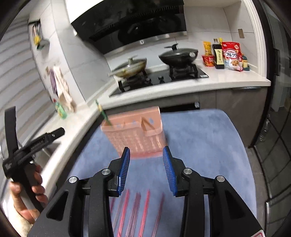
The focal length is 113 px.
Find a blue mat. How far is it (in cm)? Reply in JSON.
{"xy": [200, 142], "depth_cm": 35.8}
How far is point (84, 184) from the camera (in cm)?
6.6
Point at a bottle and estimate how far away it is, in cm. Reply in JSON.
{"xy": [219, 57], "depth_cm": 65.7}
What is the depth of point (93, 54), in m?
0.88
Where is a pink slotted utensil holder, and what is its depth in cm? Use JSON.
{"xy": [135, 134], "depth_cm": 32.0}
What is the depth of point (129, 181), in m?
0.32
